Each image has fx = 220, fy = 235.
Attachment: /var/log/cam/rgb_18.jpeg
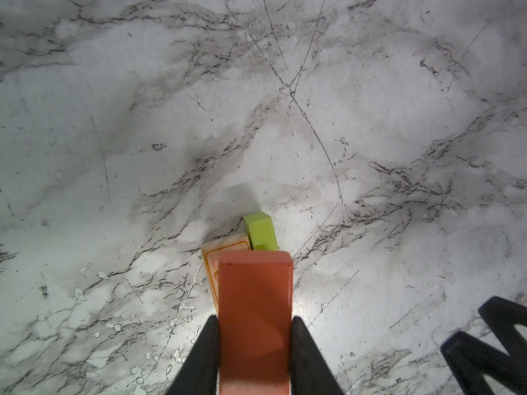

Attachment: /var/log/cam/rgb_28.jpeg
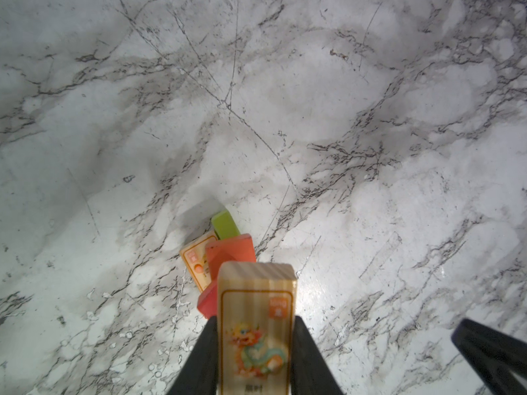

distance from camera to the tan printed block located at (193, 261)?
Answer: 158 mm
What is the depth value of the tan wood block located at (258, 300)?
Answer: 80 mm
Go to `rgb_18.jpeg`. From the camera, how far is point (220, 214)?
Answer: 157 mm
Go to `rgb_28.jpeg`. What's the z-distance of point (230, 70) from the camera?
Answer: 192 mm
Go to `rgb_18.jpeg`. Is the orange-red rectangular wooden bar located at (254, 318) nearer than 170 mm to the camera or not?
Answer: yes
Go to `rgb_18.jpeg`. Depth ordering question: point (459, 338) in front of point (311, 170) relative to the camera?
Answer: yes
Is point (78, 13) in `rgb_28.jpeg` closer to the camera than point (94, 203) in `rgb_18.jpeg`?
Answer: no
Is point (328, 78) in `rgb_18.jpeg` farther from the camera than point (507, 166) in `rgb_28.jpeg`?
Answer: no
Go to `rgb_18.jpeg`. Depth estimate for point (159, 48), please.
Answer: 145 mm
